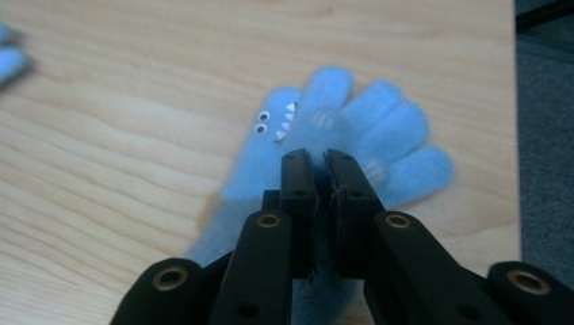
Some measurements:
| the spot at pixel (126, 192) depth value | 12.8 centimeters. |
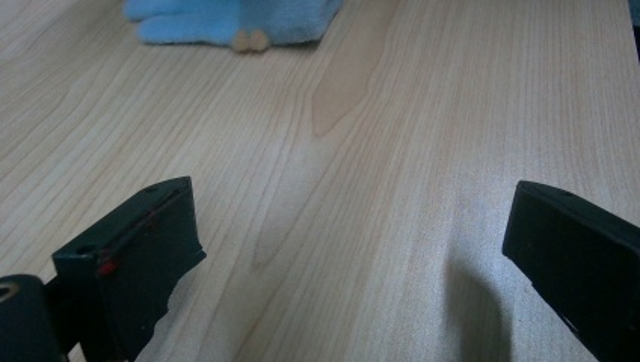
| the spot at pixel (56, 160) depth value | 14.1 centimeters. |
